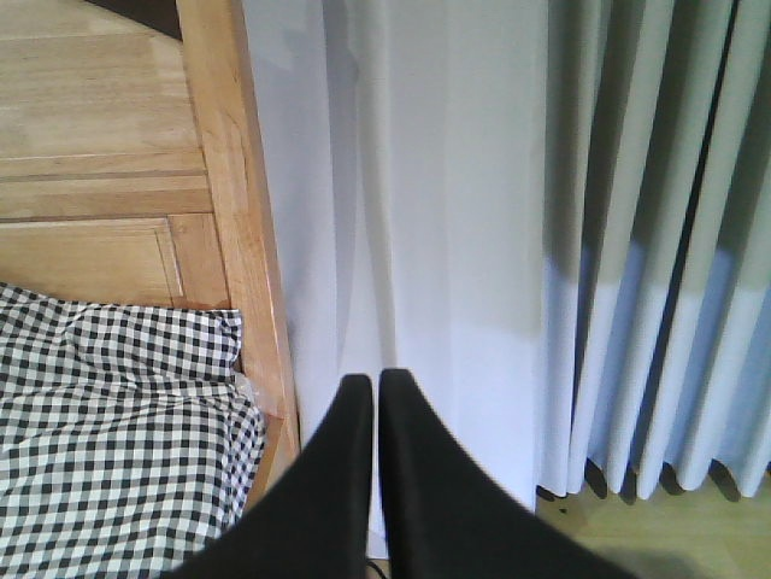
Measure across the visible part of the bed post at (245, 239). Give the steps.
Physical size ≈ 7.3 cm
Edge pixels: (221, 243), (274, 235)
Apparent size = √((274 - 221)² + (243 - 235)²) = 54 px
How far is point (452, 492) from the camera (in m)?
0.08
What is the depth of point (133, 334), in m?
0.82
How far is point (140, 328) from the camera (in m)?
0.83
